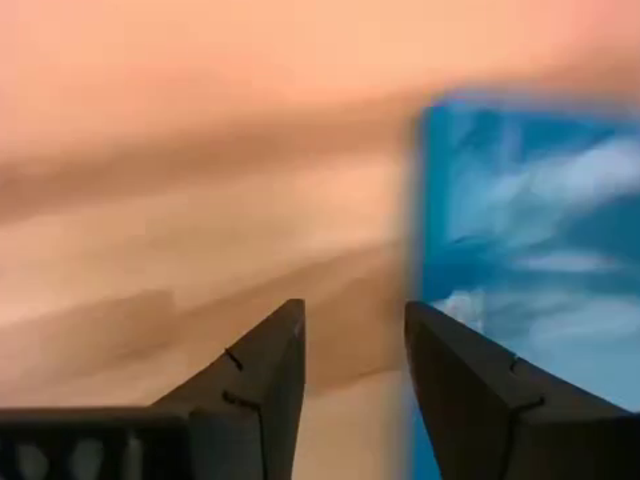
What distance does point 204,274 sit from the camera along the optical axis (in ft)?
0.44

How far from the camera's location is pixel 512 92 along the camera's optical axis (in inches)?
5.83

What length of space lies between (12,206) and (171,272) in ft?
0.16

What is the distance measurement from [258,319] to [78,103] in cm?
8.4

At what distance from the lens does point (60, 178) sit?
12.6cm

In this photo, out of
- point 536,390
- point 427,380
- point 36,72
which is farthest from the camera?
point 36,72

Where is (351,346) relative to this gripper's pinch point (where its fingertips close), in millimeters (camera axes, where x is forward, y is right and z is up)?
(36, 1, -15)

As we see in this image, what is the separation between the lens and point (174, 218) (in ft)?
0.43

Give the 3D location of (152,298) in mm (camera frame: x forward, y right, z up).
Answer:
(133, -52, -18)

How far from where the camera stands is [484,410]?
0.220ft

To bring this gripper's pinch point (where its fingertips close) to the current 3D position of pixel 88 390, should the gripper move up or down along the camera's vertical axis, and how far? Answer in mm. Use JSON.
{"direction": "down", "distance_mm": 26}

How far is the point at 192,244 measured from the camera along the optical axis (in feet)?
0.44

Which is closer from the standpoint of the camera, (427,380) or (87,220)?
(427,380)

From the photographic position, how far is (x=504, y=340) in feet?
0.47

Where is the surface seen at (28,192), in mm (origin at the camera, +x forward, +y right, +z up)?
(125, -85, 14)

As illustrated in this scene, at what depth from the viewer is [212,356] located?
13.8 centimetres

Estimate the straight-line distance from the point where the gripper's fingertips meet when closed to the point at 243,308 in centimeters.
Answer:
4.5

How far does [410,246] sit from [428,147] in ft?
0.11

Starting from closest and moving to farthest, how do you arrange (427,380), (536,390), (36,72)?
(536,390) < (427,380) < (36,72)

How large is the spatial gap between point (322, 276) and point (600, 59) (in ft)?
0.41

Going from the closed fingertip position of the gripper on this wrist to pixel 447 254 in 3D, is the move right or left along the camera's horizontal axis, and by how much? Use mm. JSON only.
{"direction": "right", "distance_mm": 33}

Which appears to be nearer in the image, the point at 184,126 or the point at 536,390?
the point at 536,390

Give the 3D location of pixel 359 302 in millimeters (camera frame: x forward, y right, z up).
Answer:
(144, 13, -21)

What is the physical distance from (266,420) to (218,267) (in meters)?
0.08

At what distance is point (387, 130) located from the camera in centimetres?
14.2

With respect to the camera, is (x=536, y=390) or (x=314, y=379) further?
(x=314, y=379)
